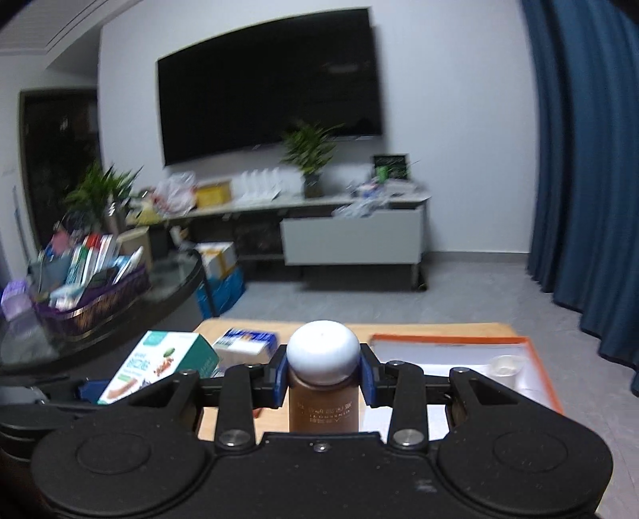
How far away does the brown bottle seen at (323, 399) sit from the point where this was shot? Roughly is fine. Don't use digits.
eleven centimetres
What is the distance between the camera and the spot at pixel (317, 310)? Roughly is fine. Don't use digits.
one hundred thirty-three centimetres
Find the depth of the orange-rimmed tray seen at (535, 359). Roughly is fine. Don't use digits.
thirty-one centimetres
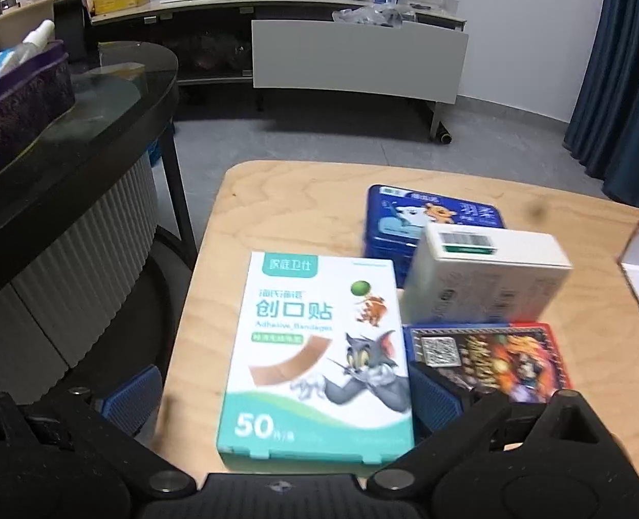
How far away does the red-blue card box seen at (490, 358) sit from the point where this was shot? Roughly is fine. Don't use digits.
sixteen centimetres
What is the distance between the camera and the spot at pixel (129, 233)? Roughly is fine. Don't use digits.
thirty-seven centimetres
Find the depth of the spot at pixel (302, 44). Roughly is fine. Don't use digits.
ninety-two centimetres
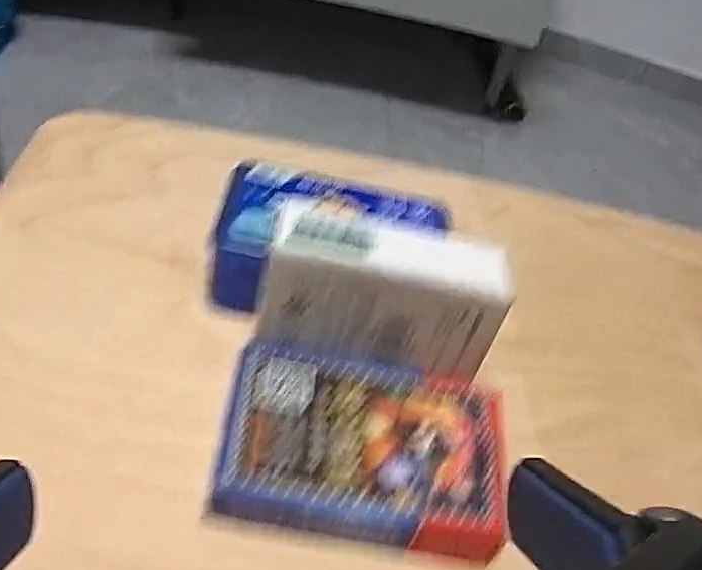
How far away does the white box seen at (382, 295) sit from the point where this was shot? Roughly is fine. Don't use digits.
twenty-three centimetres
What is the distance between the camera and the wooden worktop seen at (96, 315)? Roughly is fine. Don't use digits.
twenty-six centimetres
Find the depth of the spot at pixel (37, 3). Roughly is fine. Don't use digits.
one hundred twenty-seven centimetres
